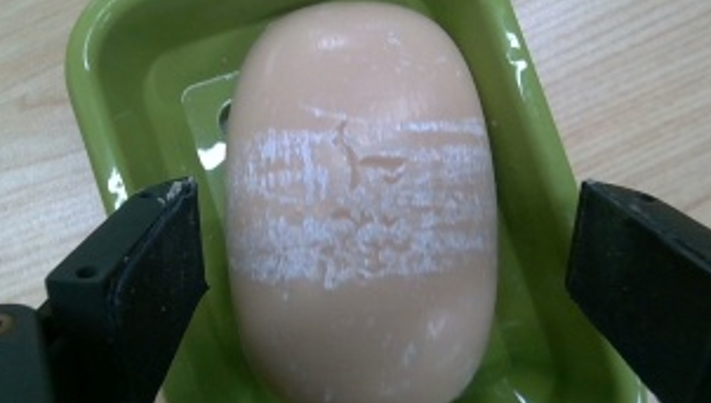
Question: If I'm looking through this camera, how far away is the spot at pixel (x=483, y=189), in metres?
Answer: 0.106 metres

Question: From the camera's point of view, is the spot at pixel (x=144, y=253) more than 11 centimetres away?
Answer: nope

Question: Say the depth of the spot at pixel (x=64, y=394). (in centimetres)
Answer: 6.2 centimetres

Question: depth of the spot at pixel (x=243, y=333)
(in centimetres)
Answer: 10.3 centimetres

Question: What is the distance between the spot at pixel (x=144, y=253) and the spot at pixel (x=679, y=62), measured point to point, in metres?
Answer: 0.153 metres

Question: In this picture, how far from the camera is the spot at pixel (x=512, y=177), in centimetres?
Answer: 11.6 centimetres

